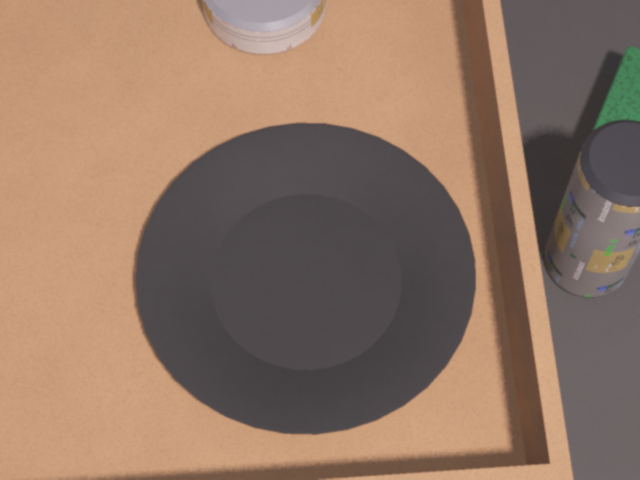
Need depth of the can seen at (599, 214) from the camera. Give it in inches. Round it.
28 in
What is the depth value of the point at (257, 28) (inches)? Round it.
33 in
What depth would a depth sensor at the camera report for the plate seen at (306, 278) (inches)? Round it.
31 in
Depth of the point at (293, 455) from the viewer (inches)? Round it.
30 in
